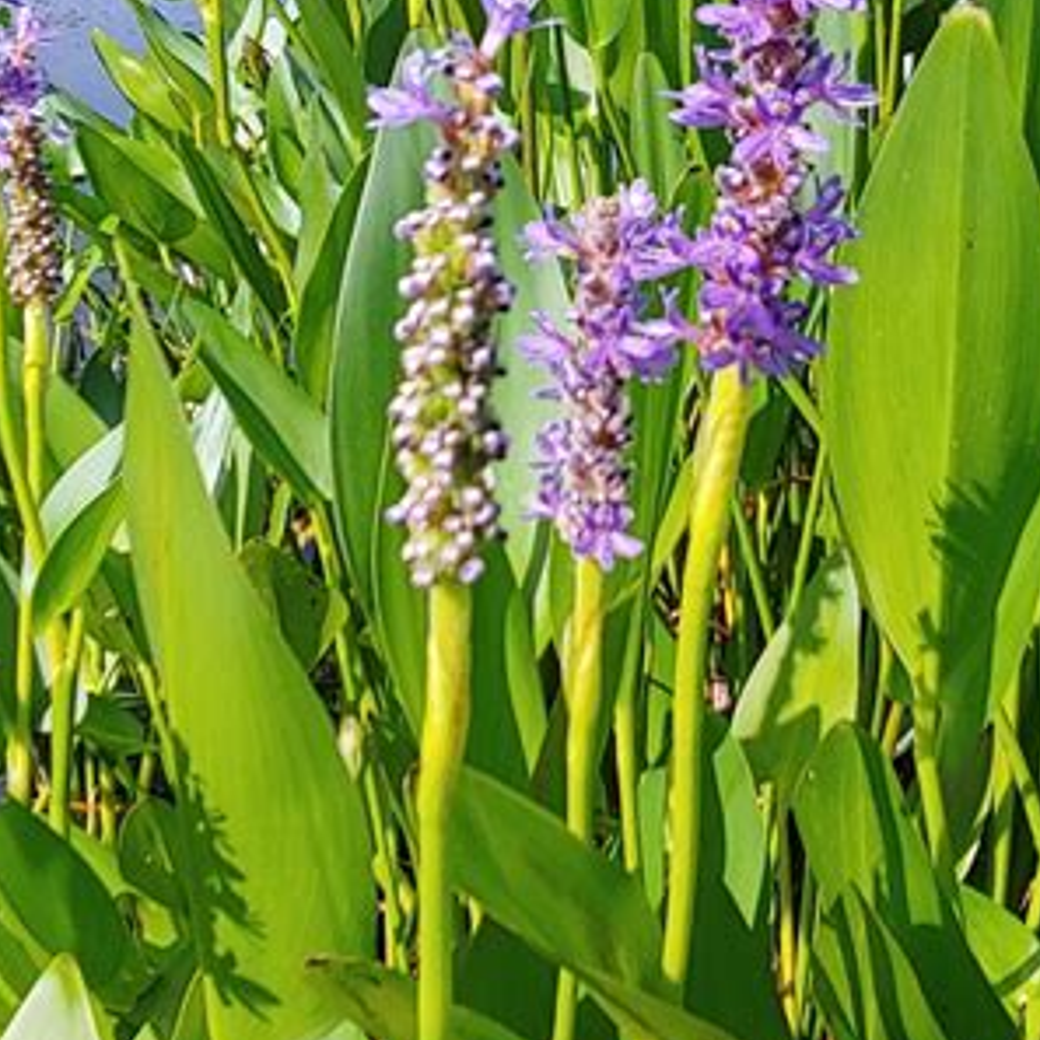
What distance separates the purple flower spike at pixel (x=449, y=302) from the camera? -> roughly 67.8 centimeters
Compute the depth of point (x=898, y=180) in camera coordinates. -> roughly 71.7 centimeters
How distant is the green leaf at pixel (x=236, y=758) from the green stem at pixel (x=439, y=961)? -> roughly 6.3 centimeters
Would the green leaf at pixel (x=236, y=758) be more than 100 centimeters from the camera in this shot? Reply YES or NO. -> NO
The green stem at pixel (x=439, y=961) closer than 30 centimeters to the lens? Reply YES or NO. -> NO
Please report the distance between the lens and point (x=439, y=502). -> roughly 67.9 centimeters
